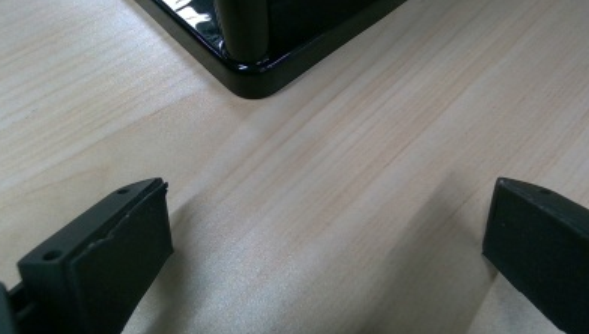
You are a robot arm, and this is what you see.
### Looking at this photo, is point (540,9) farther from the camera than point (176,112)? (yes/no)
Yes

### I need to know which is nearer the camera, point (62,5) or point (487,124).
Point (487,124)

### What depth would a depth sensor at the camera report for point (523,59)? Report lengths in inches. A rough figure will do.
5 inches

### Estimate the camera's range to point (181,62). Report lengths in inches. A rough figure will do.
5 inches

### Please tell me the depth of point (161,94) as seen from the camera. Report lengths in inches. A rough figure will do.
5 inches

